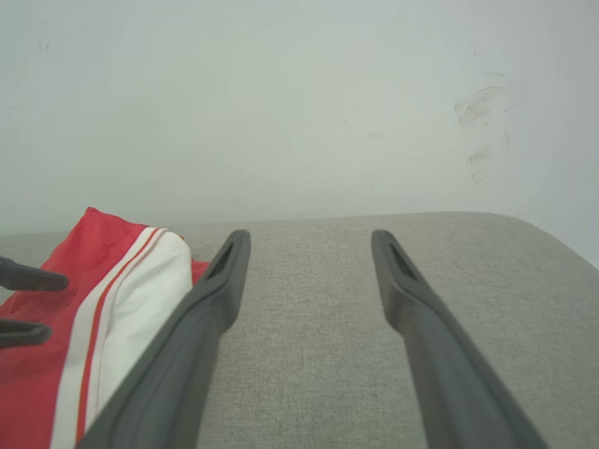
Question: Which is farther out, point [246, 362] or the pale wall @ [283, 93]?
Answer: pale wall @ [283, 93]

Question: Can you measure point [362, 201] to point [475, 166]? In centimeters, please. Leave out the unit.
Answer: 23.2

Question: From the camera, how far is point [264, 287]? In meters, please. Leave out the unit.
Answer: 0.290

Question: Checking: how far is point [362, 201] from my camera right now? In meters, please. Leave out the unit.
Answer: 0.626

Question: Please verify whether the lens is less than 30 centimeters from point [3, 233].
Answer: Nope

